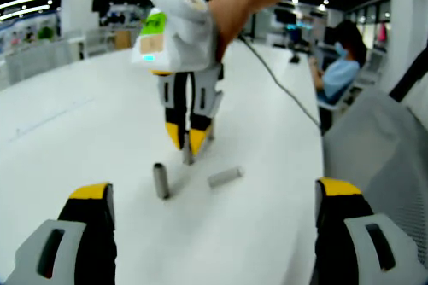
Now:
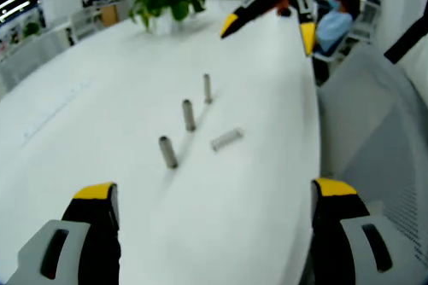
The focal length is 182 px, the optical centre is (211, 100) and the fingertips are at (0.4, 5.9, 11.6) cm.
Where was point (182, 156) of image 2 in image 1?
[176, 188]
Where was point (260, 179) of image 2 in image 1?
[257, 220]
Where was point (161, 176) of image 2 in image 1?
[151, 204]
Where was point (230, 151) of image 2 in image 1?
[228, 190]
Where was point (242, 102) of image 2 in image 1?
[244, 142]
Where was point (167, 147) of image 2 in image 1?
[161, 175]
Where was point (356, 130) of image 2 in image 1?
[361, 173]
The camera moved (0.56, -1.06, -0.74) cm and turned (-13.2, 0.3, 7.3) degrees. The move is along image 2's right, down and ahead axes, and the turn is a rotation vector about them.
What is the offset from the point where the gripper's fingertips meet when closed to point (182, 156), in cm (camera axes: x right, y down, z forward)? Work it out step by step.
Same point in image 1: (176, 188)
Lens distortion: too large to triangulate
Depth by eye ~ 25.2 cm
Right of the camera ~ -4.2 cm
Down from the camera ~ 8.2 cm
Offset = (right, down, depth) - fingertips = (-4.2, 8.2, 25.2) - (0.4, 5.9, 11.6) = (-4.6, 2.3, 13.6) cm
Between the fingers? no
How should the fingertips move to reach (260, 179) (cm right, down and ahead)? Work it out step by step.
Same point in image 1: (257, 220)
Lens distortion: too large to triangulate
Depth by eye ~ 21.6 cm
Right of the camera ~ 6.4 cm
Down from the camera ~ 10.4 cm
Offset = (right, down, depth) - fingertips = (6.4, 10.4, 21.6) - (0.4, 5.9, 11.6) = (6.0, 4.5, 10.0) cm
Between the fingers? no
